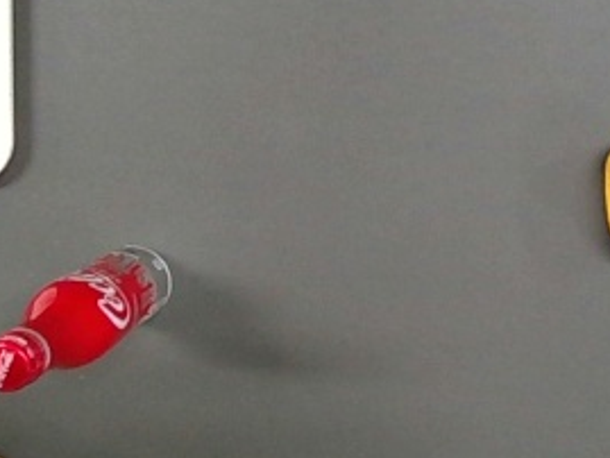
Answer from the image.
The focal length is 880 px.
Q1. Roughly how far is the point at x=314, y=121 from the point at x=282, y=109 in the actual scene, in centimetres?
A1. It's about 2.3 cm.

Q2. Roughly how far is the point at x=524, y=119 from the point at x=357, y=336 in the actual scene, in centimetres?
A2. It's about 19.3 cm.

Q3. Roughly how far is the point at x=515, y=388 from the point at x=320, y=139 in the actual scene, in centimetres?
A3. It's about 22.4 cm.

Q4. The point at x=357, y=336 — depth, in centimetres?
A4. It's roughly 62.3 cm from the lens.

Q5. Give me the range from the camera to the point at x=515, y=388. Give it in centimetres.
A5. It's roughly 61.5 cm from the lens.

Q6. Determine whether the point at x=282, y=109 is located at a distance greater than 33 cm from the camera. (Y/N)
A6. Y.

